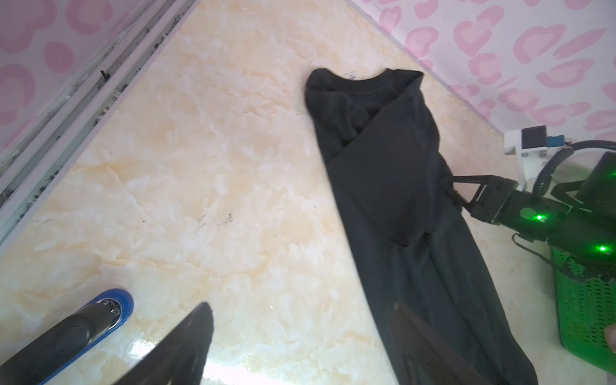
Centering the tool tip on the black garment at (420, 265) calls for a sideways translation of twenty centimetres to the right.
